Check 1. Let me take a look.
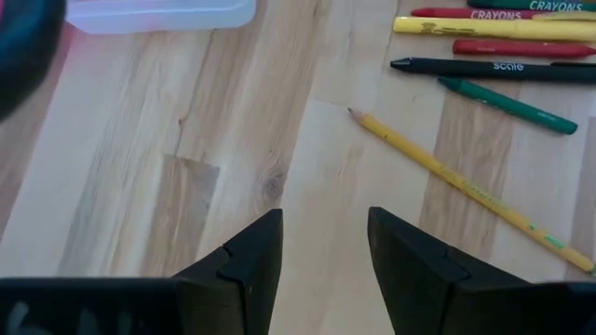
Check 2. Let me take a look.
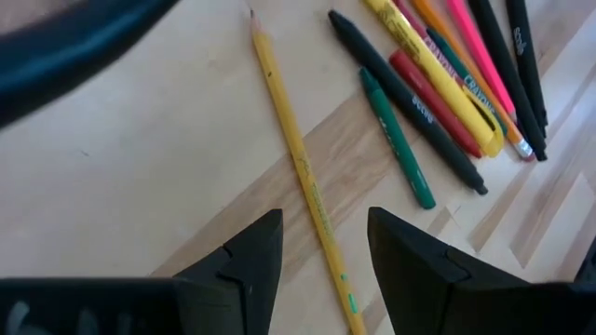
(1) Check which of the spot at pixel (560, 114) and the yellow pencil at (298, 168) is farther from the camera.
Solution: The spot at pixel (560, 114).
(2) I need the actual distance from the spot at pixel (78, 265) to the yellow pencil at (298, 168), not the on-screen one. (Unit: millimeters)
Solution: 93 millimetres.
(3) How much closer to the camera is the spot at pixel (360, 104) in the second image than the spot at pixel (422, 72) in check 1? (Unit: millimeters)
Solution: 35 millimetres.
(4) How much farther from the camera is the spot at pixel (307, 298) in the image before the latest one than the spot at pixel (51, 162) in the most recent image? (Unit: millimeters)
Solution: 80 millimetres.
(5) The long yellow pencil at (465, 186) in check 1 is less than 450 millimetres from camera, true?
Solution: Yes.
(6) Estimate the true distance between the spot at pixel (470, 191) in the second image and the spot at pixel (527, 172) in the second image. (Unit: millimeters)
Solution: 65 millimetres.
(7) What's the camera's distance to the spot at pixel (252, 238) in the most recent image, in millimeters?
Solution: 79 millimetres.
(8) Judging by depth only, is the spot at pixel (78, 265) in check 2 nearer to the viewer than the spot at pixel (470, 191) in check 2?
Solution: Yes.
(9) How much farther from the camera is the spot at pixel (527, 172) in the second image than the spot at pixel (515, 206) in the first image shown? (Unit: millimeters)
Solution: 33 millimetres.
